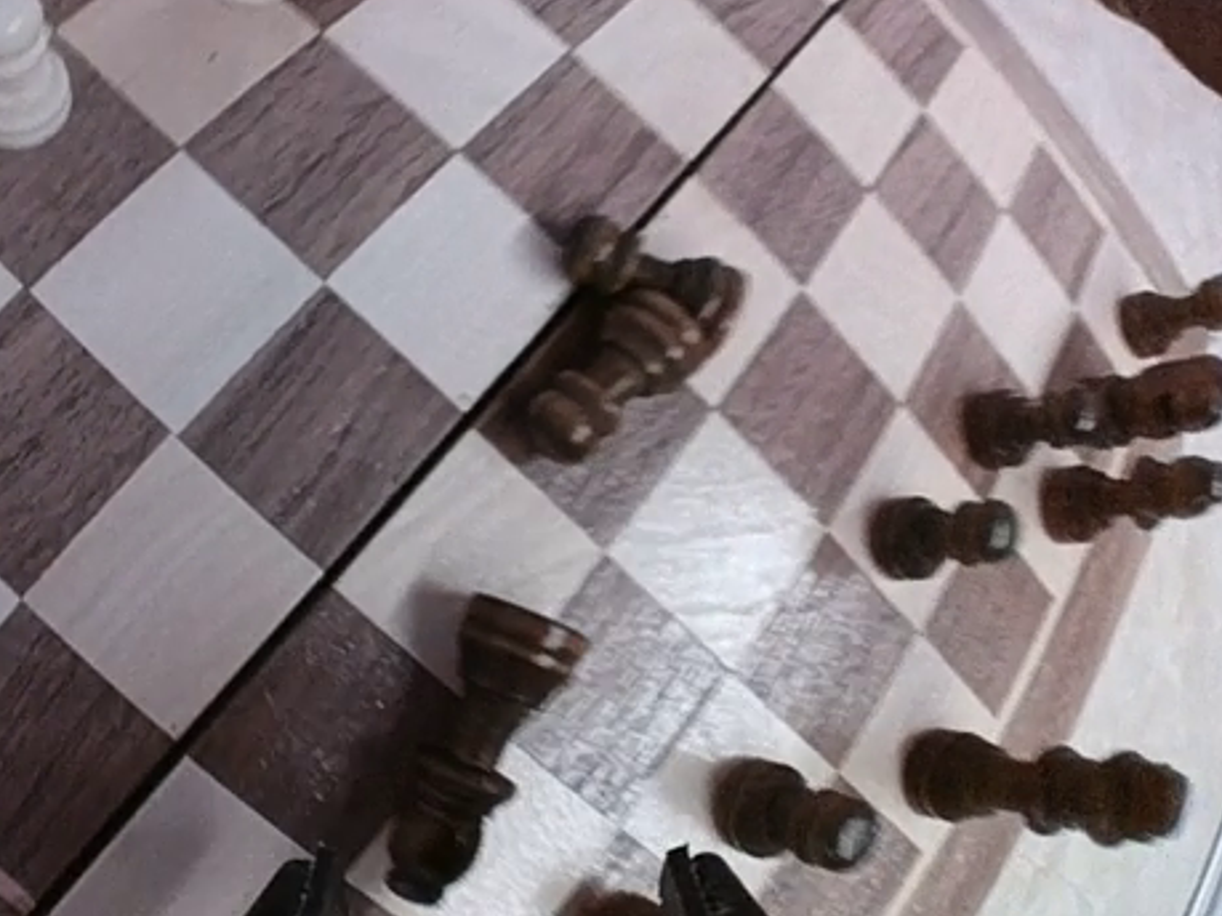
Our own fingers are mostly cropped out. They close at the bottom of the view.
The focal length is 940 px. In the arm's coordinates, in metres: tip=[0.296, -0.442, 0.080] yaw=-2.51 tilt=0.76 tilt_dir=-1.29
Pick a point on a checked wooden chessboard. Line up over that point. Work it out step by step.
Checked wooden chessboard: pixel (142, 517)
Going straight down, the gripper lands at: (443, 857)
Offset right in the image ≈ -0.040 m
Offset up in the image ≈ 0.045 m
Image right, in the arm's axes = (cos(yaw), sin(yaw)) = (cos(-2.51), sin(-2.51)) = (-0.807, -0.590)
Image up, in the arm's axes = (-sin(yaw), cos(yaw)) = (0.590, -0.807)
Move = offset right × image right + offset up × image up = -0.040 × (-0.807, -0.590) + 0.045 × (0.590, -0.807) = (0.059, -0.013) m
Goal = tip + move = (0.296, -0.442) + (0.059, -0.013) = (0.355, -0.455) m
Distance to move = √(0.059² + (-0.013)²) = 0.060 m
Lined up before the move (within 0.02 m)? 0.060 ≥ 0.02, so no
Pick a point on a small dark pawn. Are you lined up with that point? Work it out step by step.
Small dark pawn: pixel (768, 816)
Going straight down, the gripper lands at: (443, 857)
Offset right in the image ≈ 0.051 m
Offset up in the image ≈ 0.001 m
Image right, in the arm's axes = (cos(yaw), sin(yaw)) = (cos(-2.51), sin(-2.51)) = (-0.807, -0.590)
Image up, in the arm's axes = (-sin(yaw), cos(yaw)) = (0.590, -0.807)
Move = offset right × image right + offset up × image up = 0.051 × (-0.807, -0.590) + 0.001 × (0.590, -0.807) = (-0.041, -0.031) m
Goal = tip + move = (0.296, -0.442) + (-0.041, -0.031) = (0.255, -0.473) m
Distance to move = √((-0.041)² + (-0.031)²) = 0.051 m
Lined up (within 0.02 m)? 0.051 ≥ 0.02, so no
